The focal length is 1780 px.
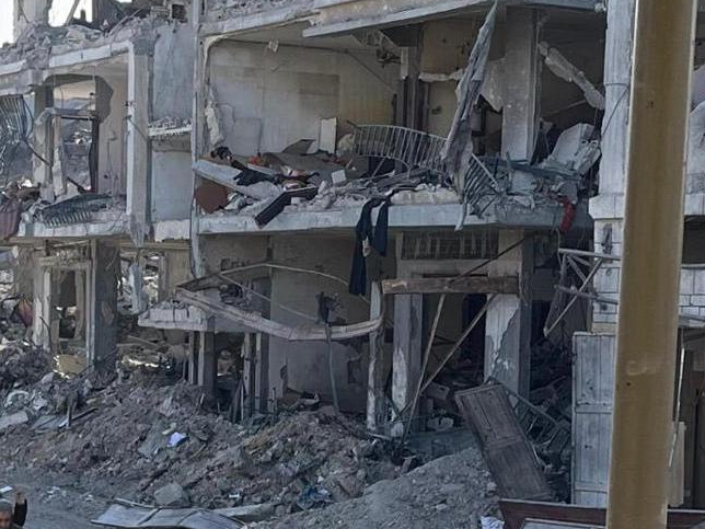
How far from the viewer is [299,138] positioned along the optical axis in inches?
1138

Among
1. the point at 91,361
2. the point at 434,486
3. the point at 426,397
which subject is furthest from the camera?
the point at 91,361

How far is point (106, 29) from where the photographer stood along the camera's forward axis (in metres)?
32.8

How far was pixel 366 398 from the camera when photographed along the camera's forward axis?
88.2 ft

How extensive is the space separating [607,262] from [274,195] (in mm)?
8236

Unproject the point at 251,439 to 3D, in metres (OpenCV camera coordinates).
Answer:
(-1.38, 2.38, 24.05)

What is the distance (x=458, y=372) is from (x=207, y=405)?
15.0 feet

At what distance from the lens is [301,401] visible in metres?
26.6

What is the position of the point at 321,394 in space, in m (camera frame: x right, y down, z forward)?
(-0.49, 2.04, 27.79)

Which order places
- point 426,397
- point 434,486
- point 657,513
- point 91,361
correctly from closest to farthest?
1. point 657,513
2. point 434,486
3. point 426,397
4. point 91,361

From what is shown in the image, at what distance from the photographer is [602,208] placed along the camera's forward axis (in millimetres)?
18998

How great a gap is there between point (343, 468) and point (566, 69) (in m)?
5.77

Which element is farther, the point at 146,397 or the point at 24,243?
the point at 24,243

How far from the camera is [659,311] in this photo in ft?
14.0

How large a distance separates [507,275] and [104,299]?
11.6m

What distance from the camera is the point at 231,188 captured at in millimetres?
27554

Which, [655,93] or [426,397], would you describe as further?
[426,397]

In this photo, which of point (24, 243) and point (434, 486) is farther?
point (24, 243)

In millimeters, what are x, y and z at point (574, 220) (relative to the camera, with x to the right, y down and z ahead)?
(2646, -518, 21567)

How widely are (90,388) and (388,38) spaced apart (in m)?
7.90

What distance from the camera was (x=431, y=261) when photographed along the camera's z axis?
2444cm

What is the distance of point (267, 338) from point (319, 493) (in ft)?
19.5

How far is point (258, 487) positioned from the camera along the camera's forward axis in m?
22.7
